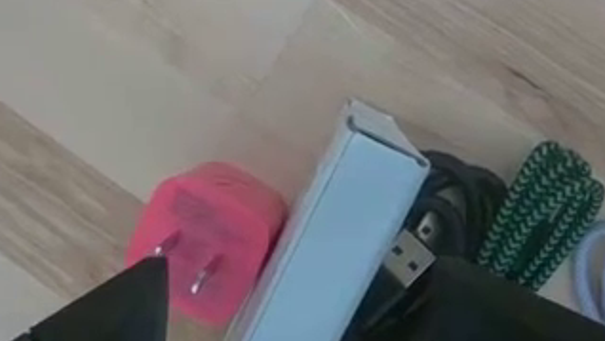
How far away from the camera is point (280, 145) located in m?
0.195

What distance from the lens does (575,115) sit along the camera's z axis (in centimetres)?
18.4

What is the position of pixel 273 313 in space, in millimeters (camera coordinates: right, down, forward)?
(-5, 25, 109)

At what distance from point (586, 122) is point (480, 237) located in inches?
1.77

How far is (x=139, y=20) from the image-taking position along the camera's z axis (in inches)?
7.65

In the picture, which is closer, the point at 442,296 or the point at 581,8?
the point at 442,296

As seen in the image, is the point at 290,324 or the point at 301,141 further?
the point at 301,141

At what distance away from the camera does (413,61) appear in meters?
0.187

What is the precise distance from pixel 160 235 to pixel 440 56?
9.6 cm

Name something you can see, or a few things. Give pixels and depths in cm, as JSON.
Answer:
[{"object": "pink plug", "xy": [204, 239], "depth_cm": 15.7}]

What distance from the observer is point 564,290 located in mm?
190

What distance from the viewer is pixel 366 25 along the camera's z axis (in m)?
0.187

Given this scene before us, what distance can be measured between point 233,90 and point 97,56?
0.047 meters

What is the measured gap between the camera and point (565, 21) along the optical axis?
181mm

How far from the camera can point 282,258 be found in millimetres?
108

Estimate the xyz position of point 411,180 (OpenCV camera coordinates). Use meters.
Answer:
(0.018, 0.002, 0.103)

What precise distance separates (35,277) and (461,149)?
5.88 inches

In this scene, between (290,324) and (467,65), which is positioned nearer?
(290,324)
